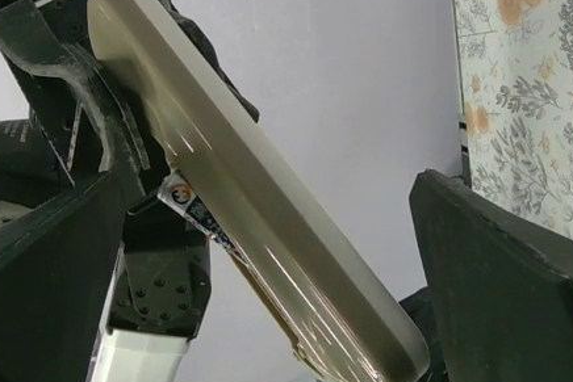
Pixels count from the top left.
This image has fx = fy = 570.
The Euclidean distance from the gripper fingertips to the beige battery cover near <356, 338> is five centimetres.
